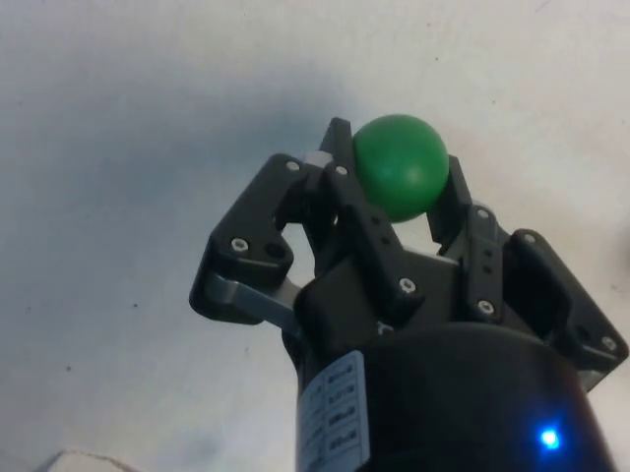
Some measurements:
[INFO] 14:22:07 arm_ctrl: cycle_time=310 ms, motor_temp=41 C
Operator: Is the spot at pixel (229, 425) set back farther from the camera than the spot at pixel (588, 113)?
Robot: yes
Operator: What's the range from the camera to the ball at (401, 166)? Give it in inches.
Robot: 8.2
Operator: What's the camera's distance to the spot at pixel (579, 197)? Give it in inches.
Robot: 14.1
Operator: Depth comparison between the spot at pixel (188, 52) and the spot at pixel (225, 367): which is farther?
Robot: spot at pixel (225, 367)
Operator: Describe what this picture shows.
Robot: A black robot gripper holds a green ball between its fingers above a pale, lightly speckled surface.
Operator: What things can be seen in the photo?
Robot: Black gripper, green ball, pale surface
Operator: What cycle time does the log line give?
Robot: 310 ms
